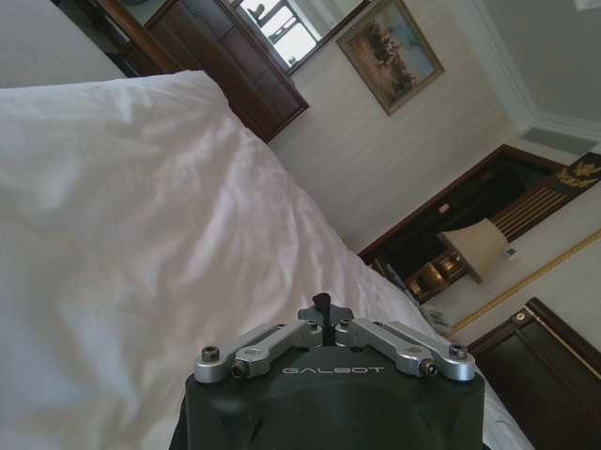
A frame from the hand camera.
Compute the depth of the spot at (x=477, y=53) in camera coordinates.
3.190 metres
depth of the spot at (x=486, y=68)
3.244 metres
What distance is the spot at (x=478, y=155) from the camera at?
3.582 metres
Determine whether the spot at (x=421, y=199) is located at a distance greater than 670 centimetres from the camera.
No
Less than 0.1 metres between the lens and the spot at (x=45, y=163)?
No
